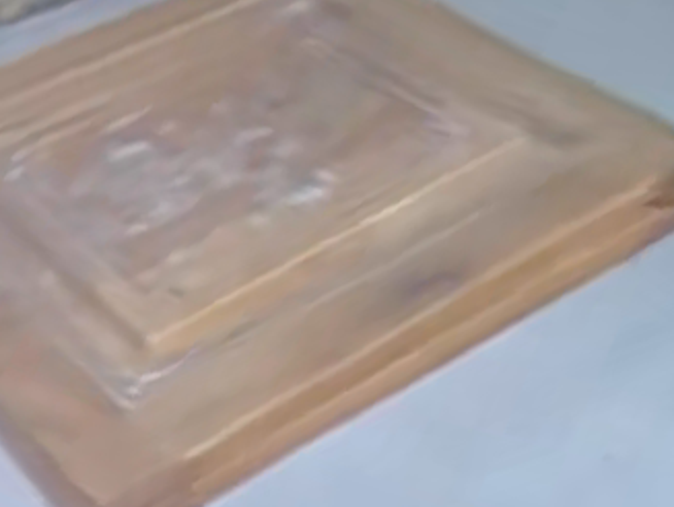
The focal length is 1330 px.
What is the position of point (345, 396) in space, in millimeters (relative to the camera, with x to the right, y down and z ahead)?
(3, 63, 584)

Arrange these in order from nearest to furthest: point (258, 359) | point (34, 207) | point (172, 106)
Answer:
point (258, 359)
point (34, 207)
point (172, 106)

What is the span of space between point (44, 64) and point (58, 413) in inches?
12.41

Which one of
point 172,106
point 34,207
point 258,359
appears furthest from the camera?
point 172,106

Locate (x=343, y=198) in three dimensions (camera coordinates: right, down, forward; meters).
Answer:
(0.003, -0.027, 0.663)

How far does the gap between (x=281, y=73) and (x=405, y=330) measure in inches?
8.97

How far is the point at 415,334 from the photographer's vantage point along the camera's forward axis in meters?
0.593

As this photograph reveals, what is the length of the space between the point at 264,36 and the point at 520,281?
24.9 cm

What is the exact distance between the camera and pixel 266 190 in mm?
673

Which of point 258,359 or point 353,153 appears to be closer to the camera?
point 258,359

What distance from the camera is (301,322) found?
598 millimetres

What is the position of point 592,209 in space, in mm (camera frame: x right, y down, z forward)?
(125, -22, 667)

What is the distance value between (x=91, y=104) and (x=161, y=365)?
0.747 feet

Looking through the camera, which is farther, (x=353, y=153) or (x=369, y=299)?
(x=353, y=153)

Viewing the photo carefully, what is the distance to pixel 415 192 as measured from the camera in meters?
0.662

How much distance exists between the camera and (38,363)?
56.7 centimetres

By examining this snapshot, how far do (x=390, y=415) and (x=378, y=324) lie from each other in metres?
0.040

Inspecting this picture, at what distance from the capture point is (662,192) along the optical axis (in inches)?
27.31

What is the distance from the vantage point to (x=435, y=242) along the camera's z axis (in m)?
0.635

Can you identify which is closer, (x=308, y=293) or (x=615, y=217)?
(x=308, y=293)

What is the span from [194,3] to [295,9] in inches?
2.73

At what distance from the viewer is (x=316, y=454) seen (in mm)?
571

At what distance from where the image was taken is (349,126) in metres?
0.718
